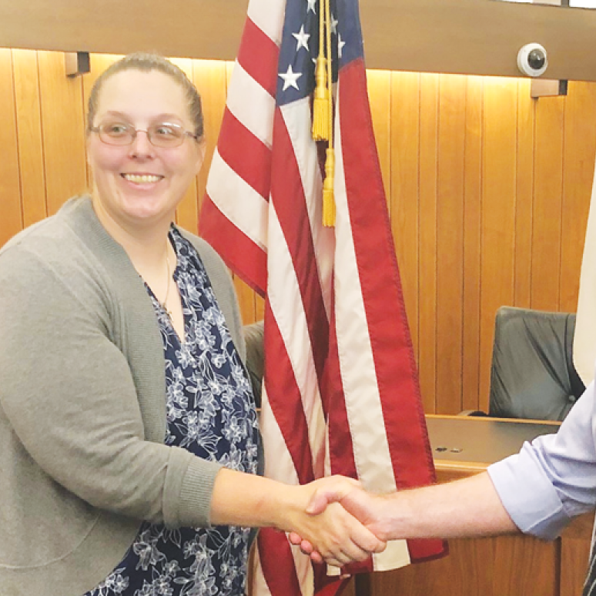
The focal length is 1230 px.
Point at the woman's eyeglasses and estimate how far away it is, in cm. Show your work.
Position in the image: (152, 133)
Opposite edges: (92, 131), (195, 135)
Apparent size = √((195 − 92)² + (135 − 131)²) = 103 px
Actual size ≈ 13.2 cm
Depth = focal length × actual size / apparent size = 1230 × 13.2 / 103 = 157.6 cm
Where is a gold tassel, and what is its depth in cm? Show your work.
Position in the image: (321, 102)
Opposite edges: (320, 139), (321, 55)
Apparent size = √((321 − 320)² + (139 − 55)²) = 84 px
Actual size ≈ 13.5 cm
Depth = focal length × actual size / apparent size = 1230 × 13.5 / 84 = 197.7 cm
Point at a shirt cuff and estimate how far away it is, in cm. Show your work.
Position in the image: (528, 495)
Opposite edges: (504, 459), (555, 537)
Apparent size = √((555 − 504)² + (537 − 459)²) = 93 px
Actual size ≈ 11.9 cm
Depth = focal length × actual size / apparent size = 1230 × 11.9 / 93 = 157.4 cm
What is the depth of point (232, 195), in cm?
199.5
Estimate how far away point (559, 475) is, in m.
1.563
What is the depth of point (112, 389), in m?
1.442
